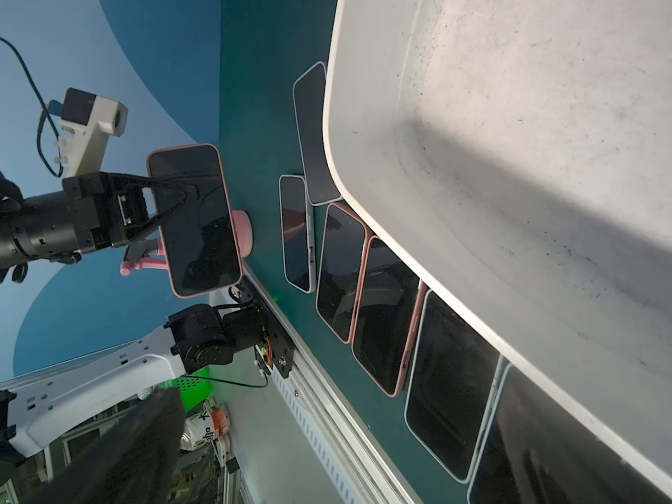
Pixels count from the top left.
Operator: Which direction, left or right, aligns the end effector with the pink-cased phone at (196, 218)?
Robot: left
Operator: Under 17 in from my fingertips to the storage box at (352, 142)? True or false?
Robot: true
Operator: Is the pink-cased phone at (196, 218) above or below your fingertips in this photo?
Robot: above
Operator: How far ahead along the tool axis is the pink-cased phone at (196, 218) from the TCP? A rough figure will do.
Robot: 10 in
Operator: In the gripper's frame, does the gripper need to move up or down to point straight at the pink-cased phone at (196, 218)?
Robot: down
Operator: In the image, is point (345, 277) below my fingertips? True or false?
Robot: false
